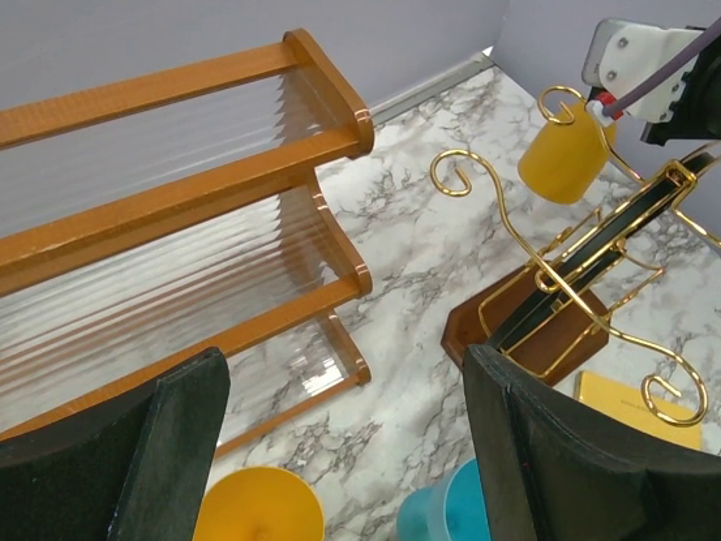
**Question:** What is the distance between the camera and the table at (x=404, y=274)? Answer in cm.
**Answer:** 63.4 centimeters

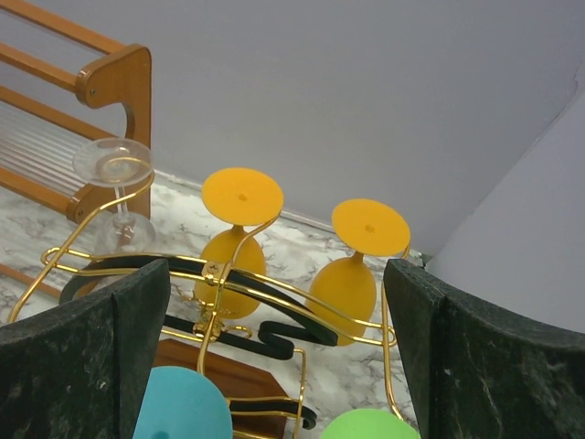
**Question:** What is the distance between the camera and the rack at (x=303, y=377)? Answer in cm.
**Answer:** 43.4 centimeters

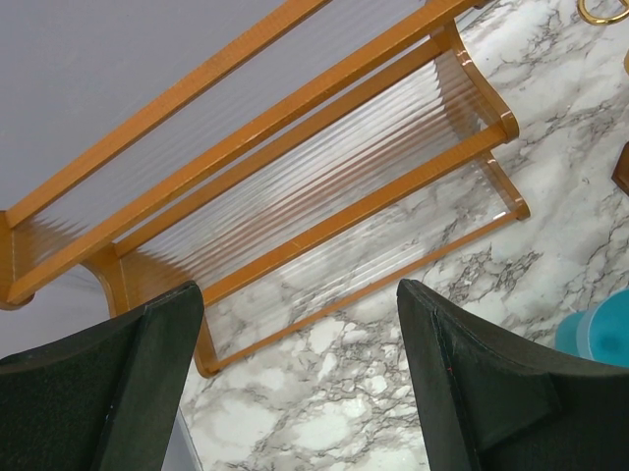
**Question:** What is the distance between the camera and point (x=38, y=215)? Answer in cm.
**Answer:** 40.4 centimeters

